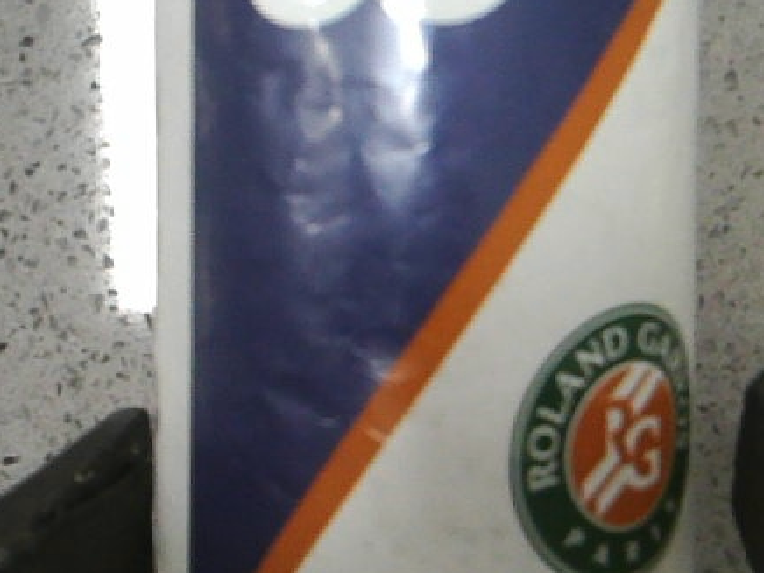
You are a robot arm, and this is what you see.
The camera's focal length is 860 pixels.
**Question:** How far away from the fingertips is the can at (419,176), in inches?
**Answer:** 2.2 in

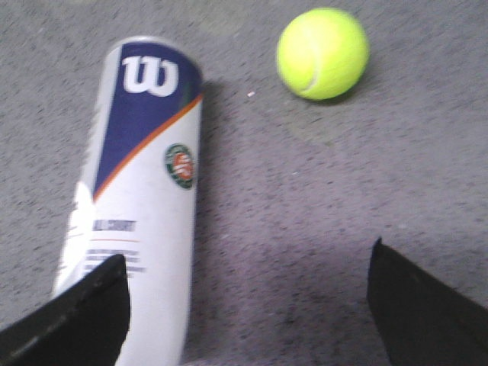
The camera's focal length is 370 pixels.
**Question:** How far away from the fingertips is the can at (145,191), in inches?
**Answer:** 4.4 in

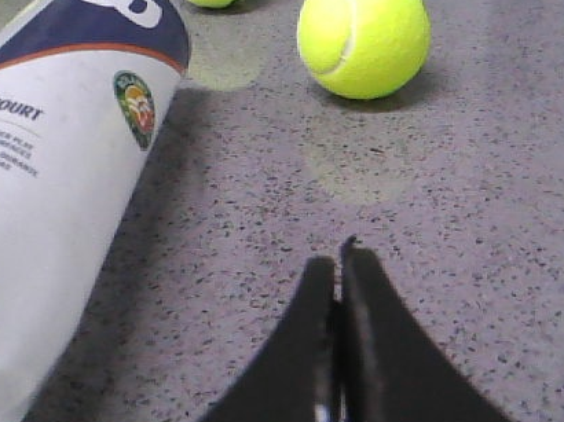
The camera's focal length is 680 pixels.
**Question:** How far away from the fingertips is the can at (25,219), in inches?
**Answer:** 3.8 in

